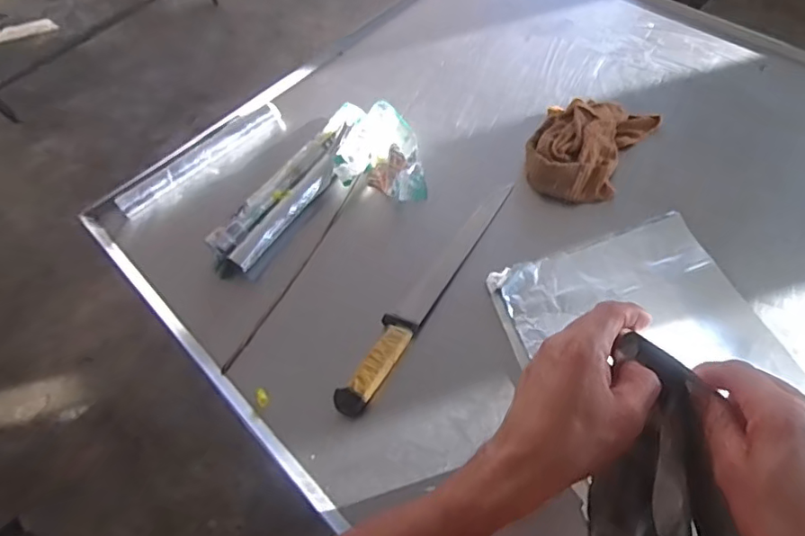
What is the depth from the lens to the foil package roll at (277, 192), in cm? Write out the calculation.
Edges: (216, 258), (365, 114)
Physical size across the view ≈ 33.7 cm
Size in the image = sqrt((365 - 216)^2 + (258 - 114)^2) = 207 px
Focal length ≈ 550 px
Depth = focal length * physical size / size in the image = 550 * 33.7 / 207 = 89.5 cm
